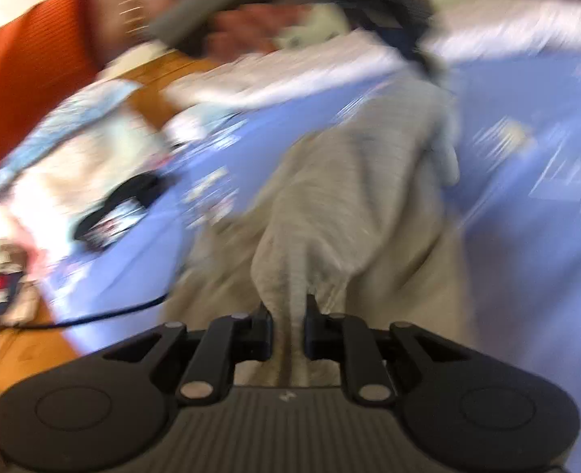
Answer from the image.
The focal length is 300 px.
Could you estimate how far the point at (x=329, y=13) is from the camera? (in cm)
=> 174 cm
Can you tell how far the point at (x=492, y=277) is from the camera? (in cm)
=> 16 cm
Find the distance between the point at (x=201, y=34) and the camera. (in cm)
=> 14 cm
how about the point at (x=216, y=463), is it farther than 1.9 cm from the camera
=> Yes
